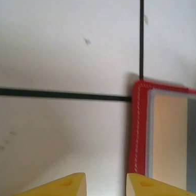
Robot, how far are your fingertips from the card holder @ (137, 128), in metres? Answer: 0.045
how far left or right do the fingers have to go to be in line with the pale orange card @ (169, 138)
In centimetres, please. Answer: right 4.5
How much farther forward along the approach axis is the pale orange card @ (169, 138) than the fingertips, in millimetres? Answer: 50
